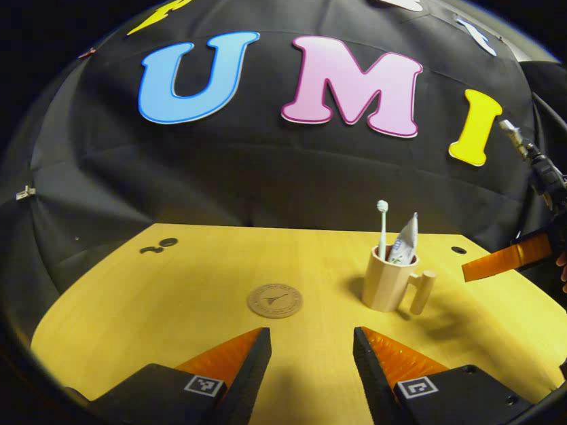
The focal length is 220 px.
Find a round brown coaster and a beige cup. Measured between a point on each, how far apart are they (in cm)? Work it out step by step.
Round brown coaster: pixel (276, 301), depth ≈ 32.6 cm
Beige cup: pixel (386, 284), depth ≈ 29.0 cm
Offset in the image plane ≈ 16.8 cm
Depth offset = 32.6 - 29.0 = 3.6 cm
Straight-line distance = √(offset in the image plane² + depth offset²) = √(16.8² + 3.6²) = 17.2 cm
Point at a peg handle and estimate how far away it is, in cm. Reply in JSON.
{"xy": [423, 292], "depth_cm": 26.5}
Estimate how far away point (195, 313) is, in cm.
27.0
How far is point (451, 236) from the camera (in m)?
0.671
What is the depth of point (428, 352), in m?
0.235
